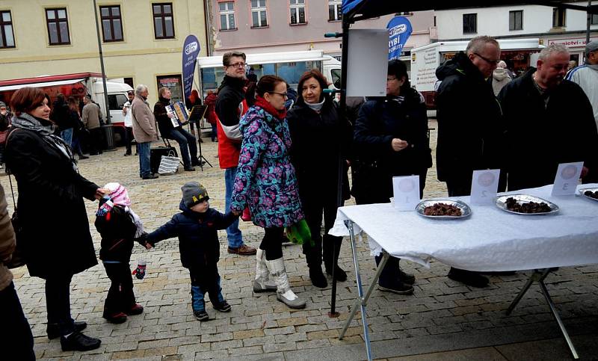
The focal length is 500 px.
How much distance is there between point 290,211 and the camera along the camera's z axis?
400 centimetres

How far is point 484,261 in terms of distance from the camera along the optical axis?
2762 mm

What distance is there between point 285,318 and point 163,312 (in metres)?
1.02

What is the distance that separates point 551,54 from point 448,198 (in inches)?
66.4

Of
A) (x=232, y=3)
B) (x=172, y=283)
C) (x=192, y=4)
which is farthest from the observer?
(x=232, y=3)

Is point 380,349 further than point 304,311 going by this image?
No

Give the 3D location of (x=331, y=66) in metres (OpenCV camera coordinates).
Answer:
(1.25, -4.35, 19.09)

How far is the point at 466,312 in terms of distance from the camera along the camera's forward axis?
3865mm

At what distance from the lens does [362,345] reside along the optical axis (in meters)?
3.44

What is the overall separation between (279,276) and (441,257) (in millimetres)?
1785

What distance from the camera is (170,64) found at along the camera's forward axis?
27312 millimetres

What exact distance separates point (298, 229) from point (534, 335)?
74.4 inches

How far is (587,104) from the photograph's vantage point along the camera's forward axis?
432cm

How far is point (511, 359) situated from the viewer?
3.19 m

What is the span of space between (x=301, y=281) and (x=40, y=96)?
8.66 feet

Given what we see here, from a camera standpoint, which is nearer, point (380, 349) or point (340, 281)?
point (380, 349)

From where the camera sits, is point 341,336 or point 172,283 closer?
point 341,336

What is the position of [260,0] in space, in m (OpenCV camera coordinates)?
(-2.46, -11.53, 31.88)

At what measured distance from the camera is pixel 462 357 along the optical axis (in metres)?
3.23

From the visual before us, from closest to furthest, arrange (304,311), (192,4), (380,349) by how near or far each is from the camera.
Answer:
1. (380,349)
2. (304,311)
3. (192,4)

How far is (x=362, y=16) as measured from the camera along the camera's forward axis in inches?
146

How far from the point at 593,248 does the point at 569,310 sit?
1.20 metres

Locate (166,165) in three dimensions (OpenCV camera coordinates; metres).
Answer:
(-2.93, -0.33, 11.02)
